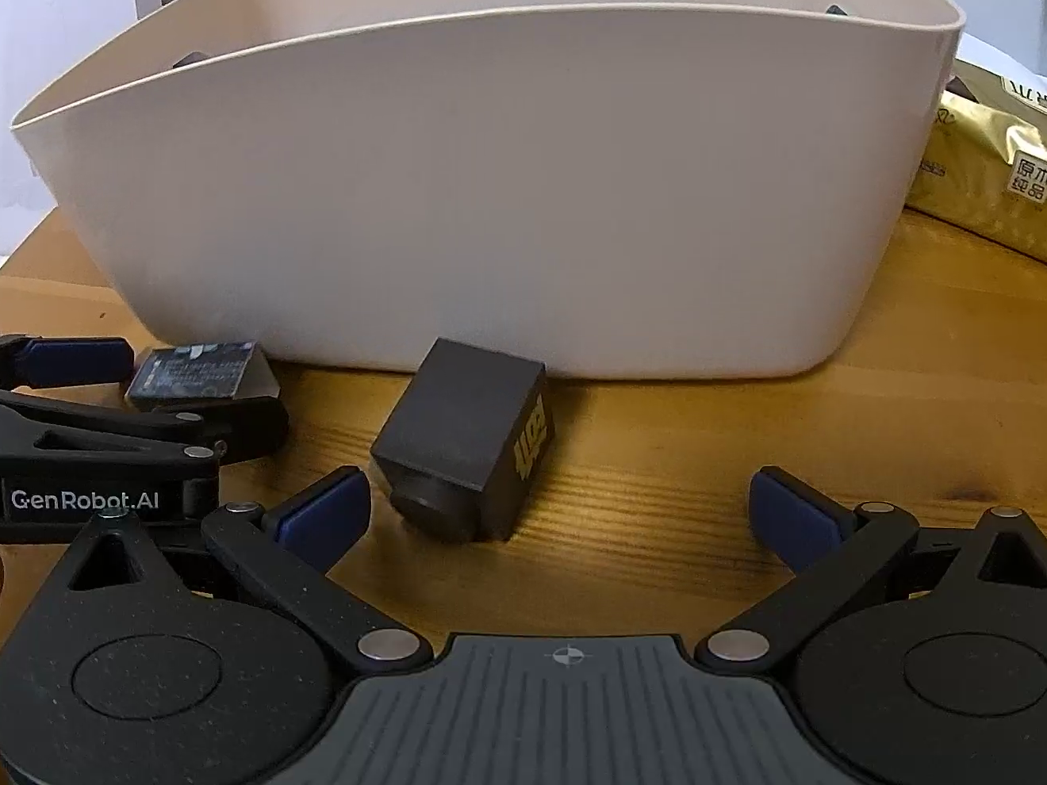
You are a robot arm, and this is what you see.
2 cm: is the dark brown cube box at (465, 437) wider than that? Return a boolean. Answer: true
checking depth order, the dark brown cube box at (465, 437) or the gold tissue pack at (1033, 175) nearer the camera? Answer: the dark brown cube box
